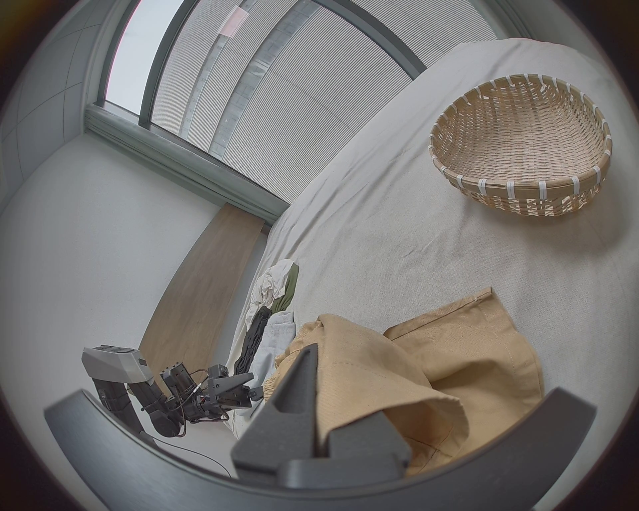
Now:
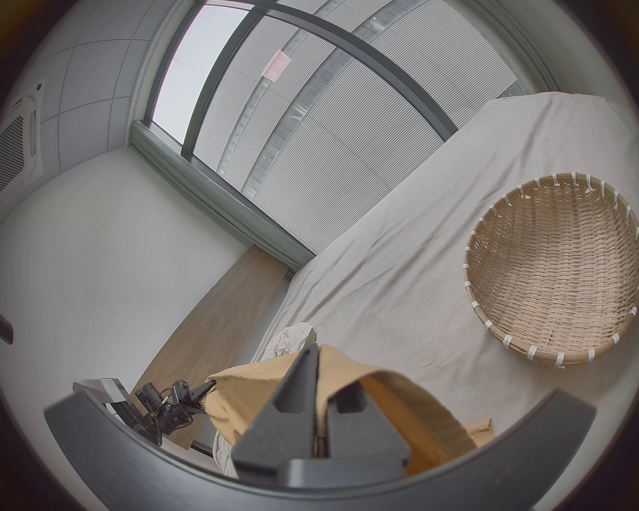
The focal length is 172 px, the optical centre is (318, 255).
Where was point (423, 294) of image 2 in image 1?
[397, 197]
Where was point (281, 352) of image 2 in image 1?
[266, 291]
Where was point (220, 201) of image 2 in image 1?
[186, 162]
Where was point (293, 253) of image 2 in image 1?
[268, 205]
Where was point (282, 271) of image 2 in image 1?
[259, 224]
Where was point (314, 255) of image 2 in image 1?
[288, 204]
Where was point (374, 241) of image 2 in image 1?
[347, 172]
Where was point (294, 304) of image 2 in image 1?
[274, 251]
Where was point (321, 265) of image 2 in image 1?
[297, 209]
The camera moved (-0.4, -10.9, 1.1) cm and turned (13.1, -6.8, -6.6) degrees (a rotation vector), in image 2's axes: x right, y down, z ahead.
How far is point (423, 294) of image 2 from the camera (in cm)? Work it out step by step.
Match in image 1: (397, 197)
Lens distortion: too large to triangulate
Estimated depth ≈ 33.2 cm
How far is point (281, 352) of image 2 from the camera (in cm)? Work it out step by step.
Match in image 1: (266, 291)
Lens distortion: too large to triangulate
Estimated depth ≈ 60.4 cm
